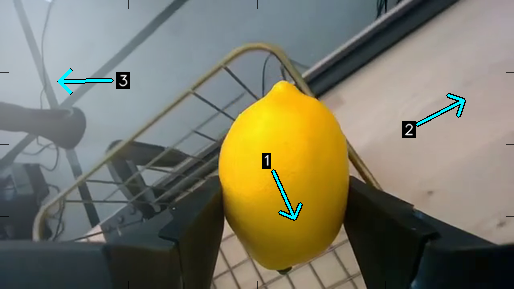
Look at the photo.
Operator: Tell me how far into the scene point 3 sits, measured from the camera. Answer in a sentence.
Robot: Looking through the camera, point 3 is about 66.0 inches away.
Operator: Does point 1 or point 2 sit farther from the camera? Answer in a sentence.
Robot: Comparing how far point 1 and point 2 are from the camera, the farther is point 2.
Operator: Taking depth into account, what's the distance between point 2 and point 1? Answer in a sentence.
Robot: Taking depth into account, point 2 and point 1 are 8.3 inches apart.
